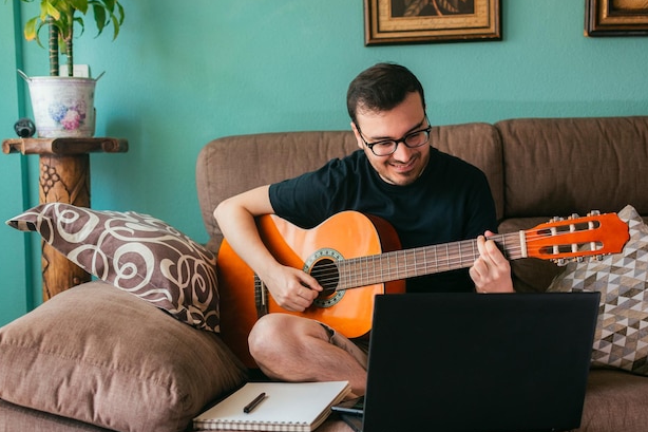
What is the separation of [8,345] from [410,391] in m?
0.80

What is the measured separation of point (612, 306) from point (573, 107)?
890 mm

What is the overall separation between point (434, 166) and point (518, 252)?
418mm

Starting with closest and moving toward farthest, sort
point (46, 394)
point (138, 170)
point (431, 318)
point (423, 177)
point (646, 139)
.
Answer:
point (431, 318), point (46, 394), point (423, 177), point (646, 139), point (138, 170)

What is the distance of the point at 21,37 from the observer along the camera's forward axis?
2646mm

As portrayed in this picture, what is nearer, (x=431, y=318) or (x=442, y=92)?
(x=431, y=318)

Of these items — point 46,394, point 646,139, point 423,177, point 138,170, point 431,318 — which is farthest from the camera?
point 138,170

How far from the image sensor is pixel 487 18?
2.51m

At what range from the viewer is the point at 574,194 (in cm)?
221

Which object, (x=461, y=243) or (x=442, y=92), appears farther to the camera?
(x=442, y=92)

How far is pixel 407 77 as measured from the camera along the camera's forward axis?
71.5 inches

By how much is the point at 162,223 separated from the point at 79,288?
291mm

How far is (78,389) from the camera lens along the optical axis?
4.89 feet

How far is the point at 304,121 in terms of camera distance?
2.61m

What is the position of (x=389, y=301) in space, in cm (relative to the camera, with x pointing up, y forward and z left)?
(-14, 126, -11)

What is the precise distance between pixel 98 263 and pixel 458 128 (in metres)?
1.10

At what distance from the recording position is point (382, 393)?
130 cm

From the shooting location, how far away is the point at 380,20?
2.54 meters

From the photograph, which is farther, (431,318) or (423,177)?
(423,177)

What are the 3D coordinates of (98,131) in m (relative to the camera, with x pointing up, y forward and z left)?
(0.29, 2.66, 0.77)

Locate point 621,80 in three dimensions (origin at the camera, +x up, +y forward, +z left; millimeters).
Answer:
(438, 2523, -963)

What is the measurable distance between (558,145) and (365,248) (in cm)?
77

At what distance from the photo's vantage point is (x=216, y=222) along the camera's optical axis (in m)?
2.25
